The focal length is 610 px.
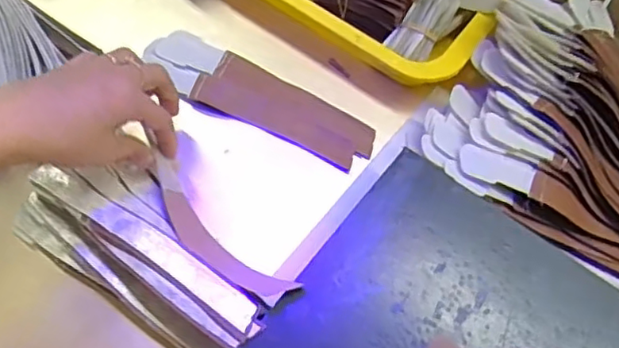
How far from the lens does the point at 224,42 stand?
1.703ft

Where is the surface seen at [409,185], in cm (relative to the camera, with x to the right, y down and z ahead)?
(6.8, 0.8, 41.4)

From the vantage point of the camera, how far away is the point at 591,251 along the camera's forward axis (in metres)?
0.433

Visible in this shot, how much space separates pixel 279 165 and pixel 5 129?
0.661ft

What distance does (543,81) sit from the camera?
43.5 cm

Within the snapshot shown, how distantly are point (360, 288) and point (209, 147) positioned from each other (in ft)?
0.577

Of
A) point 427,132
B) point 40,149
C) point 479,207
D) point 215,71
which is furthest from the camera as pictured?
point 215,71

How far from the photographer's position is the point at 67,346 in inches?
16.39

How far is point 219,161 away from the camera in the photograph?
1.572 ft

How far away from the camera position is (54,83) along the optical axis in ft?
1.256

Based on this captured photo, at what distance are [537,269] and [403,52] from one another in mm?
197

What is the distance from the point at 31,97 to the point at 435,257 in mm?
268

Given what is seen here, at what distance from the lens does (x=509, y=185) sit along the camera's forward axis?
1.393 ft

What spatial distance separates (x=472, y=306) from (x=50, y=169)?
30.3 cm

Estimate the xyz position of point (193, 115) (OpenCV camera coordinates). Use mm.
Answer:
(-93, -47, 490)

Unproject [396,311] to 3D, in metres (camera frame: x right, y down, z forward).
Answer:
(0.054, 0.085, 0.377)

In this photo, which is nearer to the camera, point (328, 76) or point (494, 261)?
point (494, 261)

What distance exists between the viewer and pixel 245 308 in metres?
0.378

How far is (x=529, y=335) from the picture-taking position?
1.215ft

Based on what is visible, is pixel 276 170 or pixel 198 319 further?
pixel 276 170

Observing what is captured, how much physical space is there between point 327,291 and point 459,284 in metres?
0.083

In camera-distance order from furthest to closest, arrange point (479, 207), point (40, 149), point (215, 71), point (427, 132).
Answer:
point (215, 71), point (427, 132), point (479, 207), point (40, 149)
